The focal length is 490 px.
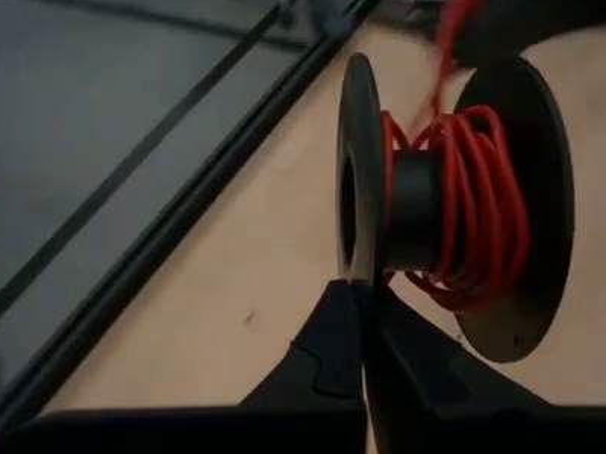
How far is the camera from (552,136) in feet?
0.31

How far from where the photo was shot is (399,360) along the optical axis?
74 mm

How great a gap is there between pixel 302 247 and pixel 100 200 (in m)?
1.37

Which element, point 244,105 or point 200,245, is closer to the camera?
point 200,245

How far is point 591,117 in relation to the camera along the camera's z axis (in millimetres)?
390

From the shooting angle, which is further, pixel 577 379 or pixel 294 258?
pixel 294 258

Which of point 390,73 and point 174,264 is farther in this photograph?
point 390,73

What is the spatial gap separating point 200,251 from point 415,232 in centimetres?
30.1

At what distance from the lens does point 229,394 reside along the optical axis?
0.31 meters

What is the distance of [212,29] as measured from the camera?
6.750ft

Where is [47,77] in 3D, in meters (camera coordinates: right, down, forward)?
(-1.063, -0.622, 2.070)

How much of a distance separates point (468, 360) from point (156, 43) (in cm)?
225.4

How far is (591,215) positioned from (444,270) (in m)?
0.29

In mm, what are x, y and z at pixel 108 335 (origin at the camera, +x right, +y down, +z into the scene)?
(-139, 78, 356)

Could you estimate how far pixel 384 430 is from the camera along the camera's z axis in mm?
87

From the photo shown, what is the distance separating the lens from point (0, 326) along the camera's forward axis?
135.9cm

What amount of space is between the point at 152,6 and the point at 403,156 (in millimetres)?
2493

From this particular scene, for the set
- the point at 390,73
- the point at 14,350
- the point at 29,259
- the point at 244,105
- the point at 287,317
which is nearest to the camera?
the point at 287,317

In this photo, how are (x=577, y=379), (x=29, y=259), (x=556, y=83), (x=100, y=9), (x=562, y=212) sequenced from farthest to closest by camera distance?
(x=100, y=9)
(x=29, y=259)
(x=556, y=83)
(x=577, y=379)
(x=562, y=212)

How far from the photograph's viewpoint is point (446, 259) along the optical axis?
0.10 meters

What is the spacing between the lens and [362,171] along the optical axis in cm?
9.9

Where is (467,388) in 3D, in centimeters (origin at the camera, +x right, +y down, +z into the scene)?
(2.1, 2.1, 6.2)

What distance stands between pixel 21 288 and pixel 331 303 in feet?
5.12
